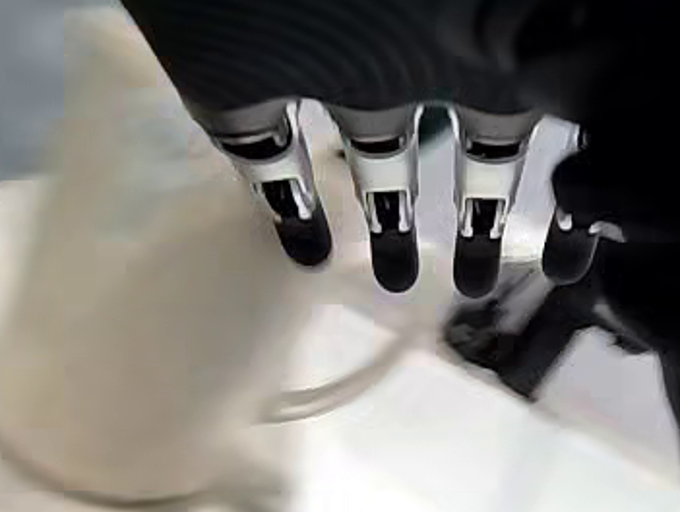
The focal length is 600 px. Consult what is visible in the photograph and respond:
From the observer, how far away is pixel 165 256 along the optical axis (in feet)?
0.71

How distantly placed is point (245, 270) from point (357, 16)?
5.82 inches

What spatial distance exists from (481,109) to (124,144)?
0.14m

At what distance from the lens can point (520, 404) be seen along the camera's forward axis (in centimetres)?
54.3

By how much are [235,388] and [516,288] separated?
364mm

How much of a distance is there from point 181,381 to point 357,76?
16.9 cm

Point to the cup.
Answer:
(128, 338)

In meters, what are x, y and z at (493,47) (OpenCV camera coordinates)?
(0.017, -0.023, 0.072)

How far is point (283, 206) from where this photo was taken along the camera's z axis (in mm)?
166

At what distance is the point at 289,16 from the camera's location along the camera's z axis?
0.266ft

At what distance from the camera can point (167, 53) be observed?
0.10 metres

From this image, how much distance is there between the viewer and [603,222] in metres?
0.07

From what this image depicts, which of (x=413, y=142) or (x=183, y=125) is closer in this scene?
(x=413, y=142)

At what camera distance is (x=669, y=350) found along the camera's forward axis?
0.196 ft

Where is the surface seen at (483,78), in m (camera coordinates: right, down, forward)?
(0.019, -0.023, 0.083)

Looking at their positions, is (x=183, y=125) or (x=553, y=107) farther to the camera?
(x=183, y=125)

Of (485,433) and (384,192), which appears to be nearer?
(384,192)

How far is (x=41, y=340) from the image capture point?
234 mm
